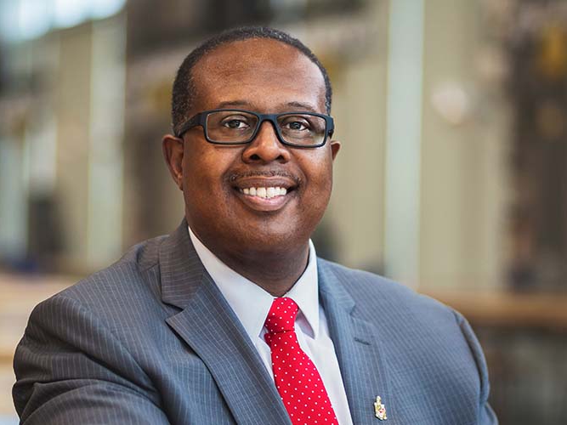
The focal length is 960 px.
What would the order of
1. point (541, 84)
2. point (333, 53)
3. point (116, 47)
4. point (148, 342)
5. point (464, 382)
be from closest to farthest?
1. point (148, 342)
2. point (464, 382)
3. point (541, 84)
4. point (333, 53)
5. point (116, 47)

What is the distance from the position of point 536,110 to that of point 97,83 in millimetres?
9231

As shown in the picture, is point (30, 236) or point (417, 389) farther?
point (30, 236)

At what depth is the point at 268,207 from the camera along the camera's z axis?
1515 mm

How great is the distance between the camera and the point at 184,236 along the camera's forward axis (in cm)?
165

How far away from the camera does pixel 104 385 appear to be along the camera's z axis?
1.40 metres

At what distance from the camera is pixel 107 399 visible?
1368 millimetres

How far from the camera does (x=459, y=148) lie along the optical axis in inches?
379

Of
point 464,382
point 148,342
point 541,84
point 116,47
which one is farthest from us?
point 116,47

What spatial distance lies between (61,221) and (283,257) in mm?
15516

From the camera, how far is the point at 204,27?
510 inches

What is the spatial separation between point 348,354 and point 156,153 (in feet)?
41.7

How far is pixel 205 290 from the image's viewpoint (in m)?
1.59

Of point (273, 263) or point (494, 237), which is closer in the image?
point (273, 263)

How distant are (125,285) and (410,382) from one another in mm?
526

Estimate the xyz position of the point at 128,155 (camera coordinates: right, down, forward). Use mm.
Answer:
(-2354, -873, 14508)

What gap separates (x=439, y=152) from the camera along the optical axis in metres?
9.80

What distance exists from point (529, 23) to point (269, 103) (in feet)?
23.7

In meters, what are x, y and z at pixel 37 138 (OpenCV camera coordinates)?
(-4.53, -1.36, 17.56)

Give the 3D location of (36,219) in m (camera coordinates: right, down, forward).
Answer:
(-4.45, 0.13, 17.17)

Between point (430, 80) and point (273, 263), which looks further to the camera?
point (430, 80)

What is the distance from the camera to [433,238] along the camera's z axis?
9.87m

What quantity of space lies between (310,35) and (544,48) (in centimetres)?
318
